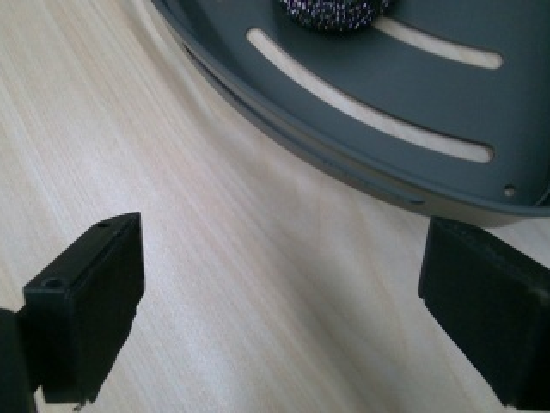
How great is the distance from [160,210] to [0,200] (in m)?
0.084

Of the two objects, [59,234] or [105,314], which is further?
[59,234]

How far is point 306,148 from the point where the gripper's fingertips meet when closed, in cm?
4.7

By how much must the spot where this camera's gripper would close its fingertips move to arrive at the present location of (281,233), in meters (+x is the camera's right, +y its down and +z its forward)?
(0.003, 0.005, 0.049)

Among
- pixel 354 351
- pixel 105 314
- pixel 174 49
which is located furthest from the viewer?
pixel 174 49

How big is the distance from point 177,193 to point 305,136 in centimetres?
6.6

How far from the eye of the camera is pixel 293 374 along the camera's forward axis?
154 mm

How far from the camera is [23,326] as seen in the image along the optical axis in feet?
0.198

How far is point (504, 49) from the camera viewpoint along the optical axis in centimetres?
16.3

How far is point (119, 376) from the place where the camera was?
0.159 m

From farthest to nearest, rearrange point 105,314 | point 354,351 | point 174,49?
point 174,49
point 354,351
point 105,314

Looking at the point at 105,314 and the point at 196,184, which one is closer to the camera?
the point at 105,314

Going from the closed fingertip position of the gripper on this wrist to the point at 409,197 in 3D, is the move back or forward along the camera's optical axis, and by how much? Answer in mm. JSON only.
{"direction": "forward", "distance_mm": 26}

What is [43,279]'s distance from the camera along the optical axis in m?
0.062

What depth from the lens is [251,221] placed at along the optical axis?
163 mm

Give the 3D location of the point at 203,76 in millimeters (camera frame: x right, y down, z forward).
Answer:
(-33, -60, 170)

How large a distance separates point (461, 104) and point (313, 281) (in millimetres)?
96

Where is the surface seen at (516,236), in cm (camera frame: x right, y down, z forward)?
(9.6, 1.2, 15.6)

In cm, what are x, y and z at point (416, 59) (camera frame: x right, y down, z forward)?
(6.1, -6.3, 16.5)

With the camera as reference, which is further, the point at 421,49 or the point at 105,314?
the point at 421,49

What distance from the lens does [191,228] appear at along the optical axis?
16.5cm

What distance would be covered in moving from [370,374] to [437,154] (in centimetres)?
9.4

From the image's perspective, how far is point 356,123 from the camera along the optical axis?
16.4 centimetres

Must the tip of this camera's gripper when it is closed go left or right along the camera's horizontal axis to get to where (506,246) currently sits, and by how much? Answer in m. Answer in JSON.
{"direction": "right", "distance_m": 0.047}

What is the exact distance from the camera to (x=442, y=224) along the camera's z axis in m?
0.090

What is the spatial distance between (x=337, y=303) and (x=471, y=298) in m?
0.080

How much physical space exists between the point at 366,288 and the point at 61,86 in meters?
0.173
